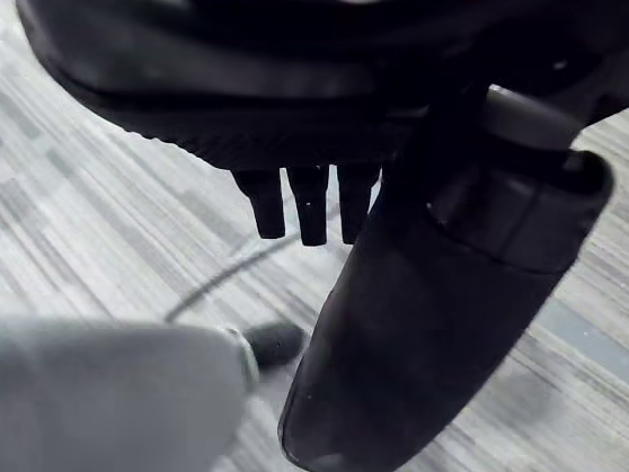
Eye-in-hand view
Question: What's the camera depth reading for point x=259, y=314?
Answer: Approximately 603 mm

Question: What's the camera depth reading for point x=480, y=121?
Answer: Approximately 52 mm

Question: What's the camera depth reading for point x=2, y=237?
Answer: Approximately 748 mm

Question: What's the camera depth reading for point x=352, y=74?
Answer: Approximately 53 mm

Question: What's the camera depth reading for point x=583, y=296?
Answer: Approximately 537 mm

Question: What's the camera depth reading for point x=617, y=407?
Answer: Approximately 472 mm

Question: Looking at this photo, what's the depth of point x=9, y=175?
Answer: Approximately 806 mm

